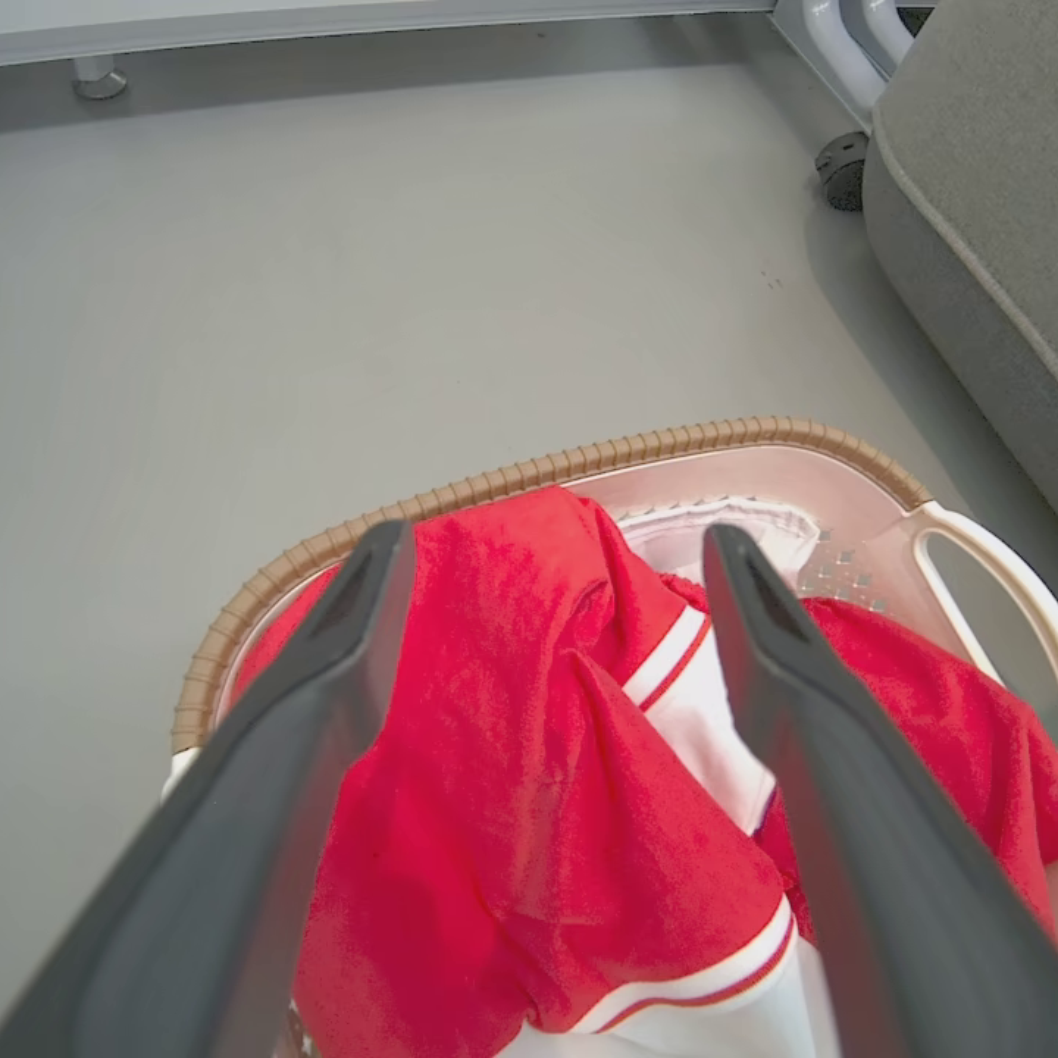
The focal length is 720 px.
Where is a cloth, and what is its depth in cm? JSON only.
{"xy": [560, 898], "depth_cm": 22.7}
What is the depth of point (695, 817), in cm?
22.0
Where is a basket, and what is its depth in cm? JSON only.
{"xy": [782, 460], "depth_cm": 30.8}
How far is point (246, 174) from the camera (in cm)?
50.4
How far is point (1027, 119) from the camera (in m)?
0.369
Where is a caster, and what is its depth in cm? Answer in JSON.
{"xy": [841, 159], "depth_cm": 58.3}
